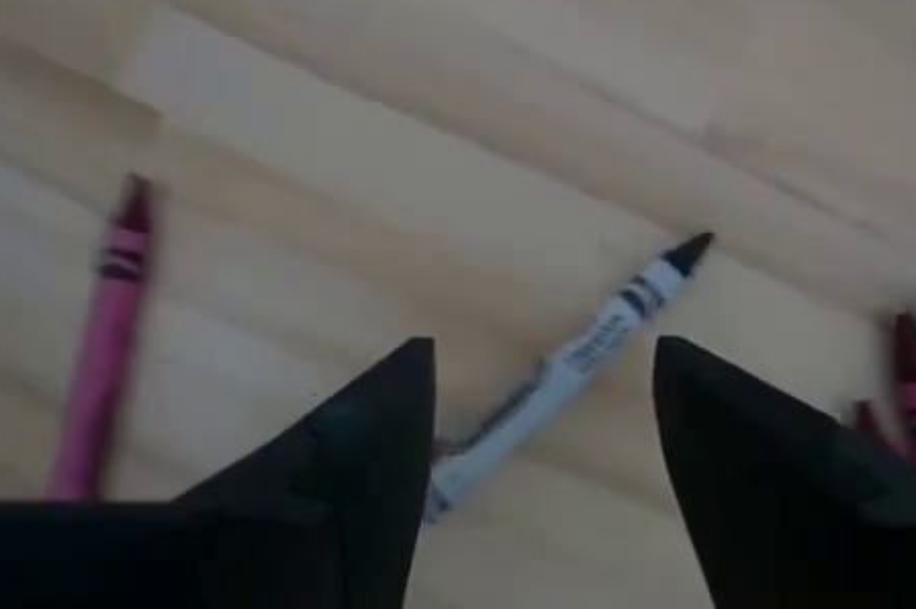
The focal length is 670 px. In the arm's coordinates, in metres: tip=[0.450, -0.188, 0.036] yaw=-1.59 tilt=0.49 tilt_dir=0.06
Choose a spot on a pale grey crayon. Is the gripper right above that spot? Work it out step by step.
Pale grey crayon: at (567, 370)
Going straight down, the gripper lands at: (542, 351)
Gap right in the picture: about 0.005 m
Gap up in the picture: about -0.005 m
Picture right, in the arm's axes = (cos(yaw), sin(yaw)) = (cos(-1.59), sin(-1.59)) = (-0.019, -1.000)
Picture up, in the arm's axes = (-sin(yaw), cos(yaw)) = (1.000, -0.019)
Move = gap right * picture right + gap up * picture up = 0.005 * (-0.019, -1.000) + (-0.005) * (1.000, -0.019) = (-0.005, -0.005) m
Goal = tip + move = (0.450, -0.188) + (-0.005, -0.005) = (0.445, -0.193) m
Length of the move = sqrt((-0.005)^2 + (-0.005)^2) = 0.007 m
Lined up (within 0.02 m)? 0.007 < 0.02, so yes
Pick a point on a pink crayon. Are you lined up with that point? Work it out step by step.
Pink crayon: at (101, 348)
Going straight down, the gripper lands at: (542, 351)
Gap right in the picture: about -0.096 m
Gap up in the picture: about -0.001 m
Picture right, in the arm's axes = (cos(yaw), sin(yaw)) = (cos(-1.59), sin(-1.59)) = (-0.019, -1.000)
Picture up, in the arm's axes = (-sin(yaw), cos(yaw)) = (1.000, -0.019)
Move = gap right * picture right + gap up * picture up = -0.096 * (-0.019, -1.000) + (-0.001) * (1.000, -0.019) = (0.001, 0.096) m
Goal = tip + move = (0.450, -0.188) + (0.001, 0.096) = (0.451, -0.092) m
Length of the move = sqrt(0.001^2 + 0.096^2) = 0.096 m
Lined up (within 0.02 m)? 0.096 >= 0.02, so no
